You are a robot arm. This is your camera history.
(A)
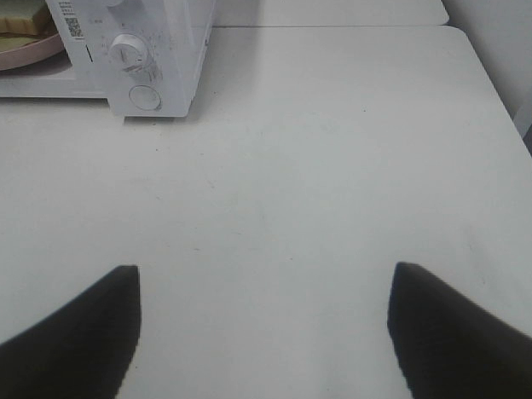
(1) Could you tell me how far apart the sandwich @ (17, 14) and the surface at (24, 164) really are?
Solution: ~18.4 cm.
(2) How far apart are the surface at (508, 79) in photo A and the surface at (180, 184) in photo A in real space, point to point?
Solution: ~46.1 cm.
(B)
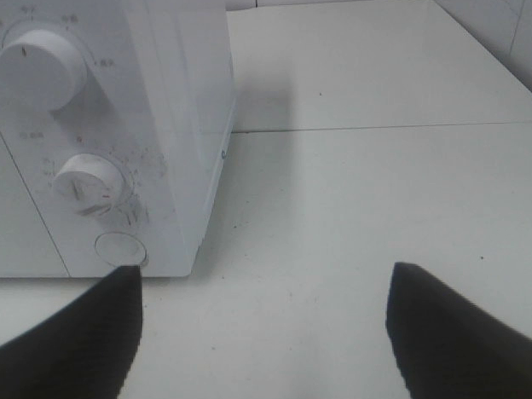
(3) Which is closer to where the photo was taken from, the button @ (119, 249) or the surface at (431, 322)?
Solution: The surface at (431, 322).
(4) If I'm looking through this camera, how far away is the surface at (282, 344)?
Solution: ~28.8 cm.
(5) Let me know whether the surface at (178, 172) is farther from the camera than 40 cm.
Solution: No.
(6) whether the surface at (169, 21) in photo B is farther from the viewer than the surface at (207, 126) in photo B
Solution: No.
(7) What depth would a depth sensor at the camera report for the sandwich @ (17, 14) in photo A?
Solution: ~50.9 cm.
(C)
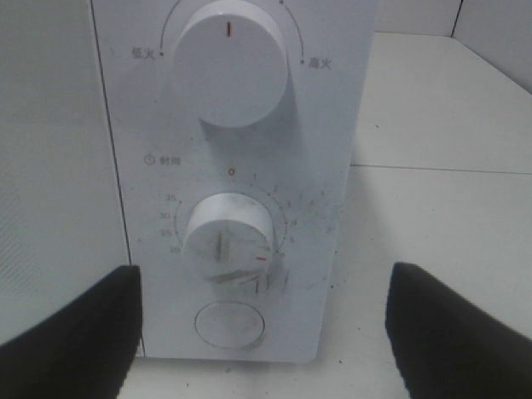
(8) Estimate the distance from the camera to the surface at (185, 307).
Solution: ~21.5 cm.
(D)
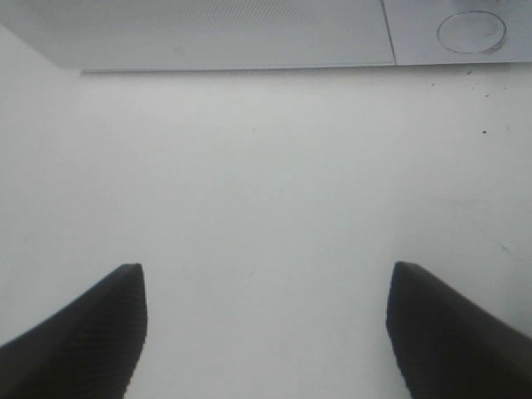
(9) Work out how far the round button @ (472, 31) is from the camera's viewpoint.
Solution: ~25.1 cm.
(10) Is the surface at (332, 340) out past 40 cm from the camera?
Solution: No.
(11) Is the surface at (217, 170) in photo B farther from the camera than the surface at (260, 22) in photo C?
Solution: Yes.
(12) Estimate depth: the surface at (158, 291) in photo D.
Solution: ~32.2 cm.
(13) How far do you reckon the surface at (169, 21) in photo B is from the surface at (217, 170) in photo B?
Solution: ~16.8 cm.
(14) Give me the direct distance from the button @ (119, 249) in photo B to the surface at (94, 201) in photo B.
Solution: ~5.9 cm.
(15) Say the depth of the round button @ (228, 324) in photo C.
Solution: ~22.2 cm.
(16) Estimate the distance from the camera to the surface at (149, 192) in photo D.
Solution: ~36.1 cm.
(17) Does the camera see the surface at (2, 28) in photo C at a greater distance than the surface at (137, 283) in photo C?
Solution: Yes.
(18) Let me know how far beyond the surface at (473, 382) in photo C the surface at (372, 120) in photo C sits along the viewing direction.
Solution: ~48.8 cm.
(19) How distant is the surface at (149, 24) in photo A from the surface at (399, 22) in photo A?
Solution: ~43.5 cm.
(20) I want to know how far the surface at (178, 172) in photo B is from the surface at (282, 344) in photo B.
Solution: ~13.5 cm.
